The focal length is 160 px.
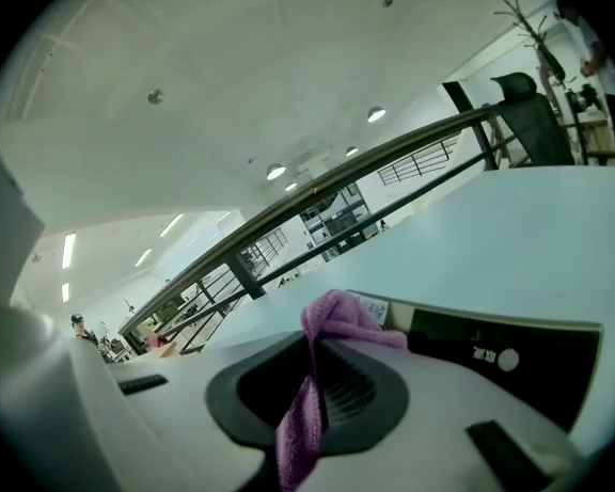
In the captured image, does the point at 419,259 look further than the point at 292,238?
No

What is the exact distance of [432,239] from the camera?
29.9 centimetres

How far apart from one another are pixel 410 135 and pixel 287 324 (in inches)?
31.20

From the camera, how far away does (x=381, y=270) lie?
31.8 centimetres

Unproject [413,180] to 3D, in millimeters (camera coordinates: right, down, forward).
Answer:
(3418, -2126, 4448)

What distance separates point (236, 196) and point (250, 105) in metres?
2.46

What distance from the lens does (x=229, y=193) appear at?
12.801 ft

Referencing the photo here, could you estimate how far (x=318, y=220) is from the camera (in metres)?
7.14

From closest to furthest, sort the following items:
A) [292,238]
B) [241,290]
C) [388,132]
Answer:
[241,290] < [388,132] < [292,238]

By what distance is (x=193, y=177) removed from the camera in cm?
262.3

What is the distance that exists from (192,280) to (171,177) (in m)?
2.58

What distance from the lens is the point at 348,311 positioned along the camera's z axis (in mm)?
109

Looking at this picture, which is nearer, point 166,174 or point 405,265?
point 405,265

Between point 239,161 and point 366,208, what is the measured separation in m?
5.32

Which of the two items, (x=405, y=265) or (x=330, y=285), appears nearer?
(x=405, y=265)

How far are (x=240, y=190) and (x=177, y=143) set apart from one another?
7.782 ft

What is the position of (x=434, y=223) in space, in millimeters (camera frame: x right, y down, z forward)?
(330, -61, 355)

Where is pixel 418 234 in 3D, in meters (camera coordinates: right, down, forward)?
(0.280, -0.031, 0.360)

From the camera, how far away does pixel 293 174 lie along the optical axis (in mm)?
5585

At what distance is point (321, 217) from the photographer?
23.396 ft

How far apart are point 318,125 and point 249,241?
453.7 cm

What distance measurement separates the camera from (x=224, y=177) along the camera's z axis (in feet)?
11.78

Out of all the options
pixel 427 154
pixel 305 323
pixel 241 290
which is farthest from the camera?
pixel 427 154
